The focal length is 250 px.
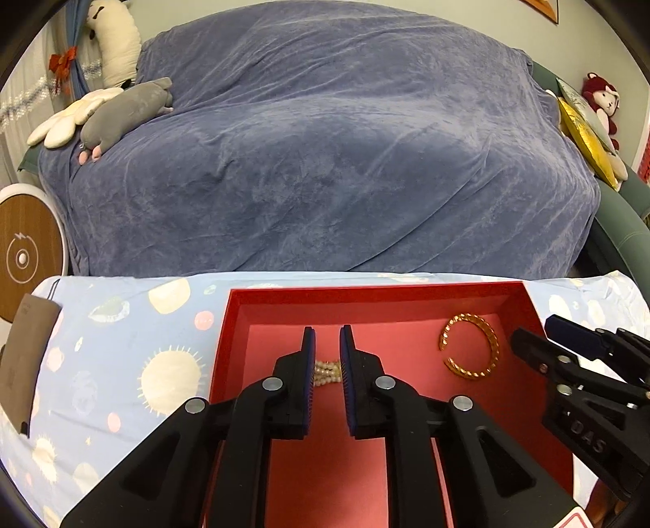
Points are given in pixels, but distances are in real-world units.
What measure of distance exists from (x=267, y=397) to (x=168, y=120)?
0.925m

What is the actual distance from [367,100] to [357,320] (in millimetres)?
737

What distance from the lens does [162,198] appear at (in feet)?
1.886

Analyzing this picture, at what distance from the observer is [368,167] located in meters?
0.550

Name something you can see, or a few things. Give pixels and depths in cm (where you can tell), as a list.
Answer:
- brown card (24, 357)
- red box (426, 294): 17.5 cm
- blue-grey throw (325, 154): 53.7 cm
- gold chain bracelet (471, 345)

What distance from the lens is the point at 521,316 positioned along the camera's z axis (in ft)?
0.552

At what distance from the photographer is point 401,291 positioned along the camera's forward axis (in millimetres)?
172

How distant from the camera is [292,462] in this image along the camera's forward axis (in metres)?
0.134

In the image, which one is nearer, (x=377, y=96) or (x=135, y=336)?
(x=135, y=336)

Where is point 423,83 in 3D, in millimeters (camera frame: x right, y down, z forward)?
(358, -702, 689)

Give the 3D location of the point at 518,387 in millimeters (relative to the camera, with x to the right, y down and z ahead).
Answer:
(169, 101, 155)

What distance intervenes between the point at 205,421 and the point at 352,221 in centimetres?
59.6

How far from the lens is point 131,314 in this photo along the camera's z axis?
0.199 metres

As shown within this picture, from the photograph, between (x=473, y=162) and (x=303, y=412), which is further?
(x=473, y=162)

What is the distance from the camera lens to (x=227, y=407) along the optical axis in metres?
0.072

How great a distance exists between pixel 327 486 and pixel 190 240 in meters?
0.730

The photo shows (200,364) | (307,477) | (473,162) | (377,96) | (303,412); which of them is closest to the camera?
(303,412)

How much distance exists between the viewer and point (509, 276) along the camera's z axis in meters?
0.688
